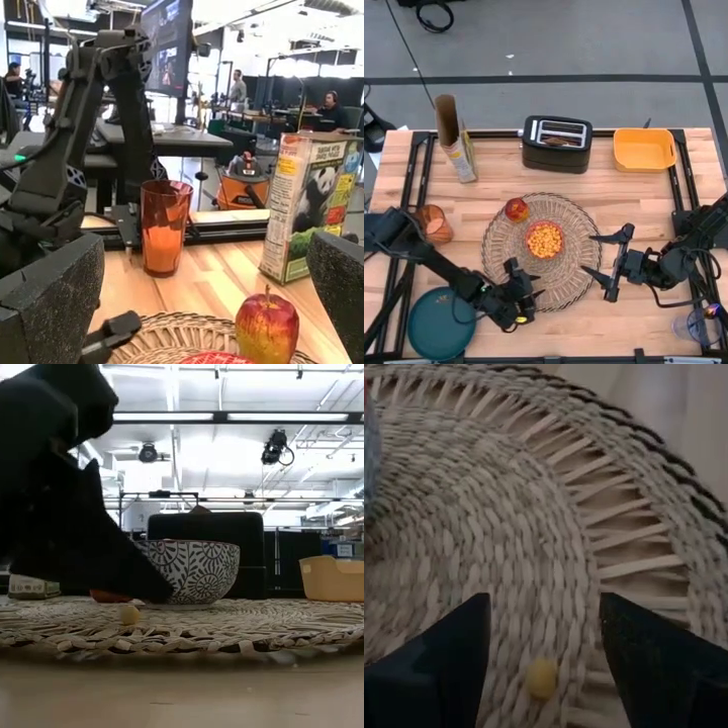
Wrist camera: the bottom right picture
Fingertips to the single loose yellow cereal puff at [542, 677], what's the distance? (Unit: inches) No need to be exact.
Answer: I estimate 1 in.
